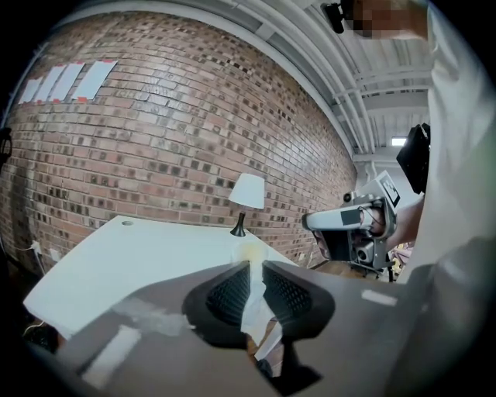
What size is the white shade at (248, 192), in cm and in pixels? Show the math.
True span ≈ 16.5 cm
Edges: (245, 205), (253, 175)
Span in the image = √((253 − 245)² + (205 − 175)²) = 31 px
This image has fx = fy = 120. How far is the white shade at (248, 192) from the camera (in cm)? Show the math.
Distance from the camera = focal length × true span ÷ span in the image = 120 × 16.5 ÷ 31 = 63.9 cm
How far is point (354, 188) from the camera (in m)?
2.49
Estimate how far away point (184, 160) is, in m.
0.58
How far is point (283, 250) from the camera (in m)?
1.17
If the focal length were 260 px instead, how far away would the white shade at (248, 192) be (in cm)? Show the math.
Distance from the camera = focal length × true span ÷ span in the image = 260 × 16.5 ÷ 31 = 138.4 cm
